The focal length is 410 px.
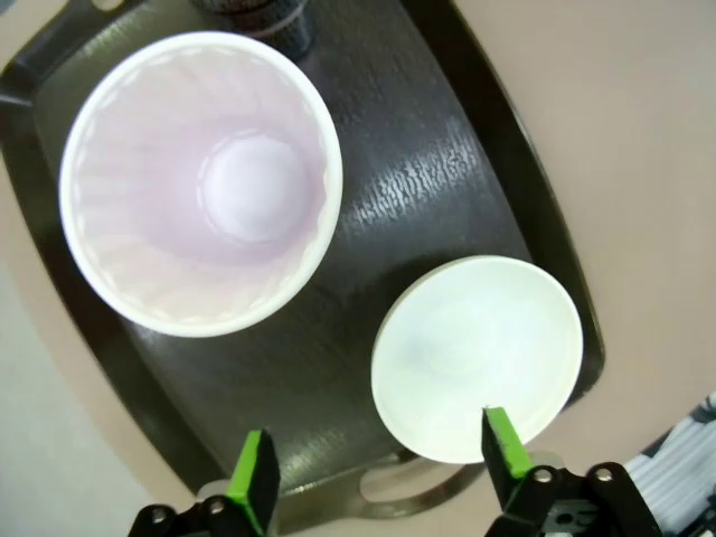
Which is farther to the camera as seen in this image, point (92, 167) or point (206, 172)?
point (206, 172)

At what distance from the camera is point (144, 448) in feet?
0.832

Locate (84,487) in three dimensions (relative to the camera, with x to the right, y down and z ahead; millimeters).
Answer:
(-238, 186, 262)

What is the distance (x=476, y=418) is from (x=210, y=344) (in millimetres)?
163

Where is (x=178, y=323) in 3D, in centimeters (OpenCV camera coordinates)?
(-5.7, 1.6, 12.1)

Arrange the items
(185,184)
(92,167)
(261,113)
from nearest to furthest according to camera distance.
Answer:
(92,167) < (261,113) < (185,184)

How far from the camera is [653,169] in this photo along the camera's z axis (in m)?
0.227

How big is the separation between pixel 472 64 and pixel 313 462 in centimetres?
26.6

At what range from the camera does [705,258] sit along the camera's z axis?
9.53 inches

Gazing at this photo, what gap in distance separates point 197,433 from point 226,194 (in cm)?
16.1

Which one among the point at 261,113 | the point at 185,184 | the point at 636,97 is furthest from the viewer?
the point at 636,97

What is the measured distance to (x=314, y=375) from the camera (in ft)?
0.796

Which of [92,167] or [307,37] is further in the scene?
[307,37]

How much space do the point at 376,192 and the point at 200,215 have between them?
99 millimetres

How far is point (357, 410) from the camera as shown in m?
0.249

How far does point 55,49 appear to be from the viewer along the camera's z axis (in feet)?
0.610

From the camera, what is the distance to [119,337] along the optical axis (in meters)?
0.229

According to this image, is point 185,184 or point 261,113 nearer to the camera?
point 261,113

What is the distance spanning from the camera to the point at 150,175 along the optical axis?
16.0cm

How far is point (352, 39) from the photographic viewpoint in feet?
0.673

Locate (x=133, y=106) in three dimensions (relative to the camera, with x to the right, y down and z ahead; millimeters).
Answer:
(-80, -60, 122)

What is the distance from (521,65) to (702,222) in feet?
0.636

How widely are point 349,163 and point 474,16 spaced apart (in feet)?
0.406
